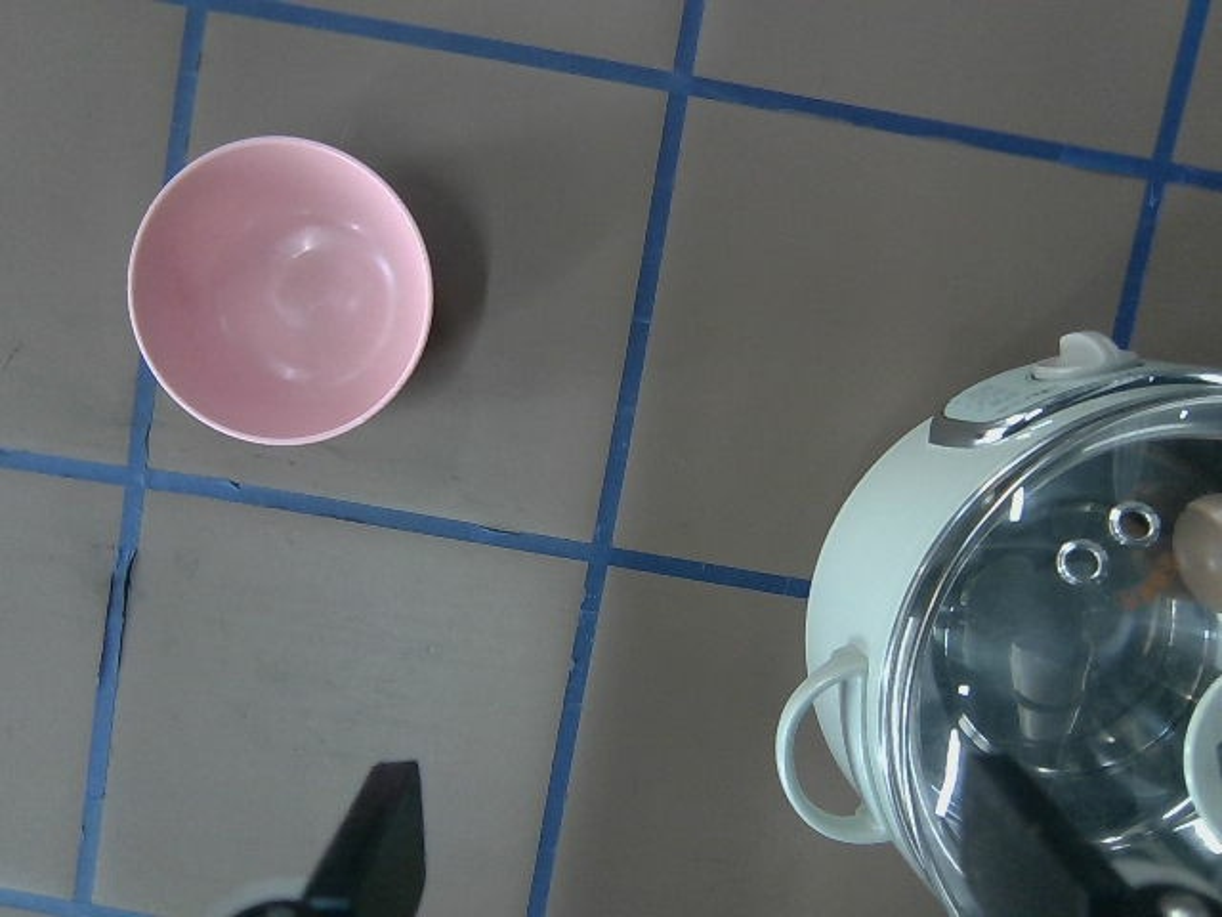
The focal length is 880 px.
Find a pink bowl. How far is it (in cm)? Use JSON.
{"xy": [281, 281], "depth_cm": 43.4}
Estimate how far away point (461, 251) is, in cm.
44.4
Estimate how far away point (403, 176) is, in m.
0.441
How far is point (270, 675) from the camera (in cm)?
46.2
